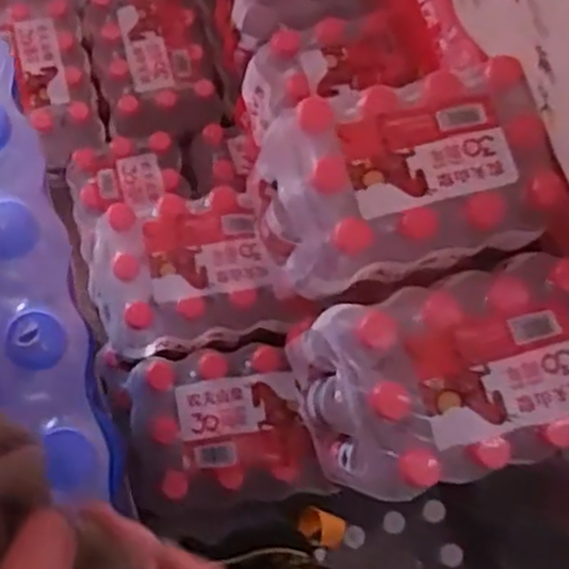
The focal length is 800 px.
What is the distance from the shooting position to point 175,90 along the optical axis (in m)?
1.189

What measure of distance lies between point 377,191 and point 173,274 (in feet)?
0.912

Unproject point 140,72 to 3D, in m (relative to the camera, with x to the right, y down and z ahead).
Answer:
(-0.216, -0.316, 1.163)

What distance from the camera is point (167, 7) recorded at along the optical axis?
120.0cm

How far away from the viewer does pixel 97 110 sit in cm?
122.5

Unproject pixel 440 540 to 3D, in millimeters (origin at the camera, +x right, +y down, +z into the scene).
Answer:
(204, 345, 1133)

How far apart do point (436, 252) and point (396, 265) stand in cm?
4.2

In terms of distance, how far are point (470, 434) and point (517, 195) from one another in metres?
0.227

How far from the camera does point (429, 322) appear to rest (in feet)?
2.358

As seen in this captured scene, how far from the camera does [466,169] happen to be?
75.0cm

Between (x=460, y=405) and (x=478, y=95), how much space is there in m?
0.283

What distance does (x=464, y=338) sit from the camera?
2.330 ft

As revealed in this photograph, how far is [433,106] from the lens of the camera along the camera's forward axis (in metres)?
0.756

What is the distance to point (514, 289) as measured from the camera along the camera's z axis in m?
0.739

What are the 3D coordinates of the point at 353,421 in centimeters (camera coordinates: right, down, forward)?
(5.9, 12.3, 74.4)

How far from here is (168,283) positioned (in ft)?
2.949

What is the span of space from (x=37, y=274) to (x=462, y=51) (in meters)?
0.638

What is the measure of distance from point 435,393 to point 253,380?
0.257 metres
